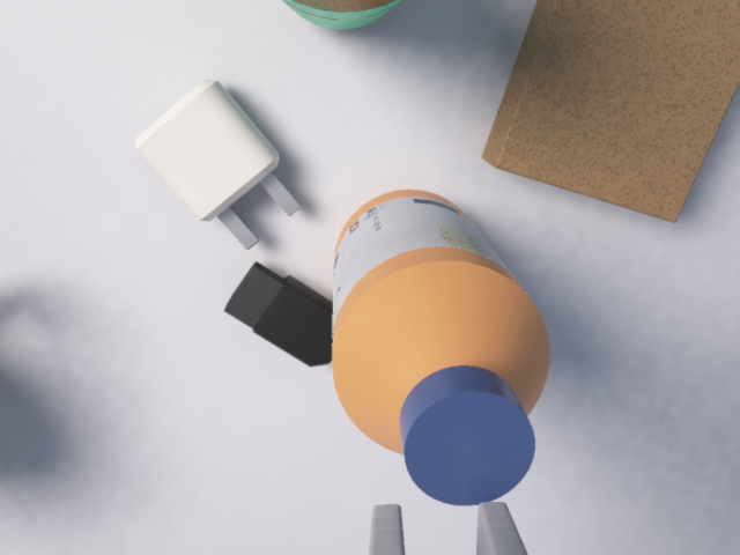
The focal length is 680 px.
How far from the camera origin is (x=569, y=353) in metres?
0.306

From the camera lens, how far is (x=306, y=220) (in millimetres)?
281

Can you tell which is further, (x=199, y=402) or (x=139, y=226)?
(x=199, y=402)

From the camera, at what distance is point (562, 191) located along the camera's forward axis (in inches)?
11.11

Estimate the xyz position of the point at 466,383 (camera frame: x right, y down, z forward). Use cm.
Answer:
(2.2, 2.4, 15.2)

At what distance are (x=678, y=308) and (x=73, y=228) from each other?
0.263 meters

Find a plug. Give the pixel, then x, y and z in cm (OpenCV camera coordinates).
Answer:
(285,315), at (-3.5, 1.5, 27.7)

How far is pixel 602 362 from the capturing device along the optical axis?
30.9 cm

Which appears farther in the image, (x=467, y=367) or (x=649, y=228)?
(x=649, y=228)

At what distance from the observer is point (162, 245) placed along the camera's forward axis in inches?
11.10

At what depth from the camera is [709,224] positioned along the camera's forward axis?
0.951 feet

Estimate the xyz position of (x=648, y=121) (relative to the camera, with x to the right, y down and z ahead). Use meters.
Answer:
(0.102, -0.057, 0.248)

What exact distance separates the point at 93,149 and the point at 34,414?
12.5 centimetres

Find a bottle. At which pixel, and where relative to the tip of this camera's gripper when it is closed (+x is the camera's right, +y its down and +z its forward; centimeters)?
(436, 347), offset (0.1, -4.3, 1.3)

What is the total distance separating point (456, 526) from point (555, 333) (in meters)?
0.111

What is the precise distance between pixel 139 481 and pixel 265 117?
0.591 feet

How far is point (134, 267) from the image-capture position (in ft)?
0.933

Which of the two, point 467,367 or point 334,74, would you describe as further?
point 334,74

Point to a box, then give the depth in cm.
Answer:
[619,98], 24.5 cm

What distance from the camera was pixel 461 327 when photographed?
0.171 meters
